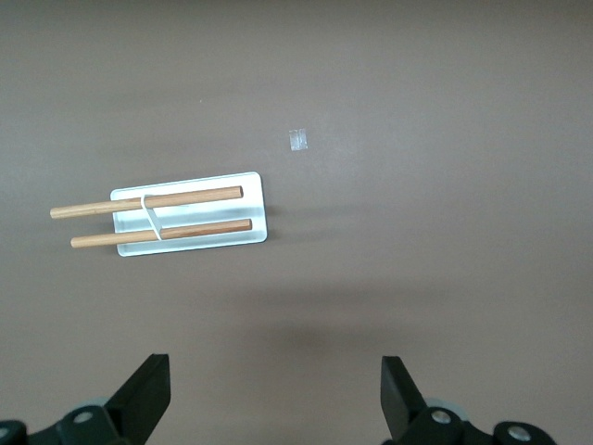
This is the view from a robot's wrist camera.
- Does point (x=56, y=227) lie beyond 40 centimetres of the camera? Write 1 for yes and 0 for no.
- 1
- depth from camera for point (x=275, y=425)
- 55.9 centimetres.
- depth of point (x=305, y=43)
- 53.3 centimetres.
- Can you measure point (x=275, y=425) to point (x=305, y=43)?
- 58.8 centimetres.
- Estimate how far from the lens point (x=297, y=258) is.
- 54.5 centimetres.
- What distance separates point (x=200, y=31) from the camera?
- 54.6 centimetres.
- How far away from the viewer does point (x=216, y=356) sit?
- 56.2 centimetres.
